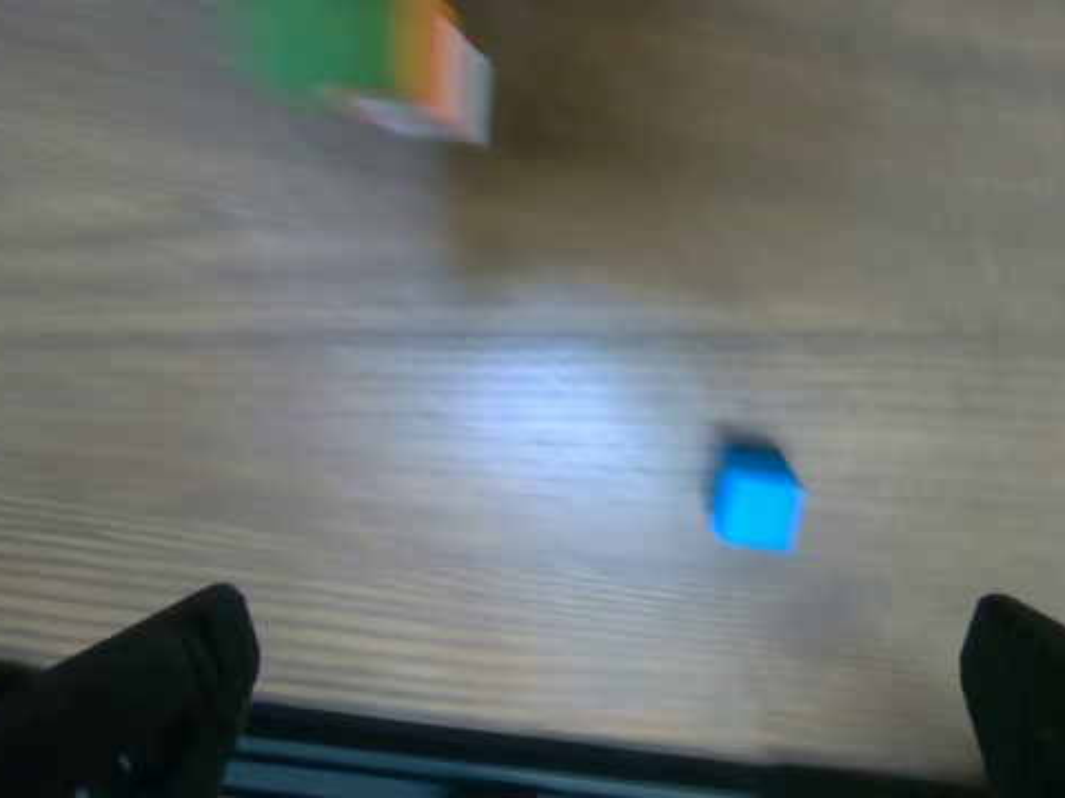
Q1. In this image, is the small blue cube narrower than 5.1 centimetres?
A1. Yes.

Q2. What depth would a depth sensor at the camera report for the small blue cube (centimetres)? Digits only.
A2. 26.1

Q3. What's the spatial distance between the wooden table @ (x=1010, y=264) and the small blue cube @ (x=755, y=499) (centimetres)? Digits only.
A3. 12.5

